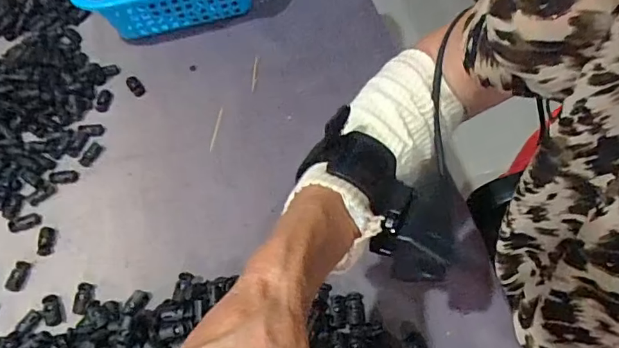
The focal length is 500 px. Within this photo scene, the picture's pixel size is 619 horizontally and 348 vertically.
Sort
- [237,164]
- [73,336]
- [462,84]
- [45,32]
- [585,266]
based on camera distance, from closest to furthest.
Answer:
[585,266] → [462,84] → [73,336] → [237,164] → [45,32]

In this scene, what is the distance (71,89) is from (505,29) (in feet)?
1.633

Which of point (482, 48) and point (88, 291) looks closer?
point (482, 48)

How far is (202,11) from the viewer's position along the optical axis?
0.636 metres

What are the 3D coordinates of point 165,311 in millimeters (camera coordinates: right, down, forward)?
(-120, 114, 424)

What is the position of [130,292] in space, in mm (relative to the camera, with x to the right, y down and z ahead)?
(-161, 107, 462)

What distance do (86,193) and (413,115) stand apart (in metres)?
0.373

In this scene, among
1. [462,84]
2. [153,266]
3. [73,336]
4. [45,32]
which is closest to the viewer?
[462,84]

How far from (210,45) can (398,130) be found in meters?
0.401

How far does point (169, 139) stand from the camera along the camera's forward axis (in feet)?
1.850

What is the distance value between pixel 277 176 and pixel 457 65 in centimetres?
25.2

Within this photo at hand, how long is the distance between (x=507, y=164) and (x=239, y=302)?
969 mm

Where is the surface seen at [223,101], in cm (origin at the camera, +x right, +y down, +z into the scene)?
(-9.7, -8.2, 57.8)

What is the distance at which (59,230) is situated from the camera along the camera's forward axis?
0.511 metres

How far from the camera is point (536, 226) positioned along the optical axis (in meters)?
0.346

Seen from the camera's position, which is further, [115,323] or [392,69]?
[115,323]

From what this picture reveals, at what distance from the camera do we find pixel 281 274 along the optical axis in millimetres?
219

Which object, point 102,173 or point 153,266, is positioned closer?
point 153,266

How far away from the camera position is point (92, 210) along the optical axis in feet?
1.718

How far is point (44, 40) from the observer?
658mm

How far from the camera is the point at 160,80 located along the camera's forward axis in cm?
61.4

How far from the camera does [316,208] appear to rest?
9.79 inches

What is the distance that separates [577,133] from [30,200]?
507 mm
